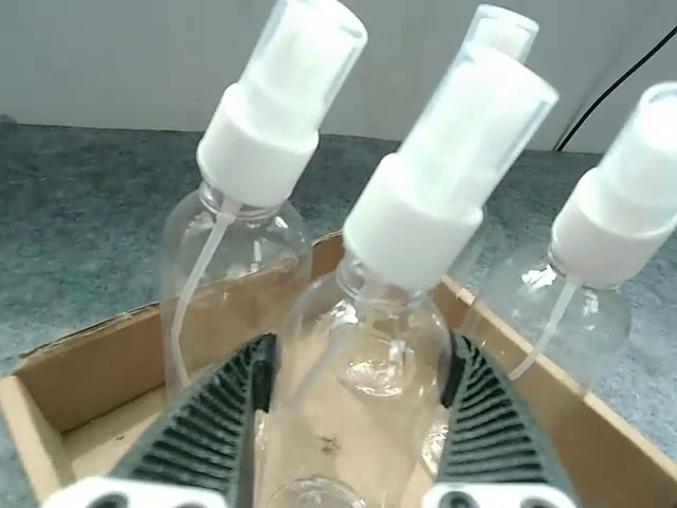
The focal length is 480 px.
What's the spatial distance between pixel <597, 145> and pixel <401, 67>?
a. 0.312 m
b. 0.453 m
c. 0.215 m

c.

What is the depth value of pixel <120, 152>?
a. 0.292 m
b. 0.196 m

a.

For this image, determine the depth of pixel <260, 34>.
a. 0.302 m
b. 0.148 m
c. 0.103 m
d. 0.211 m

a.

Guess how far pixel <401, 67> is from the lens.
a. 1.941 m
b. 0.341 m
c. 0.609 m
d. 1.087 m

b.

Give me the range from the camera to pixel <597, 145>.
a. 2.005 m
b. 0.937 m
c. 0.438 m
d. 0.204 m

c.

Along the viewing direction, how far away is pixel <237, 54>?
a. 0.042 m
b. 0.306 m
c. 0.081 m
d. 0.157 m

b.

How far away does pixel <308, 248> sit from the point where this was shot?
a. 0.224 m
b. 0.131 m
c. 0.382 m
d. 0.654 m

b.

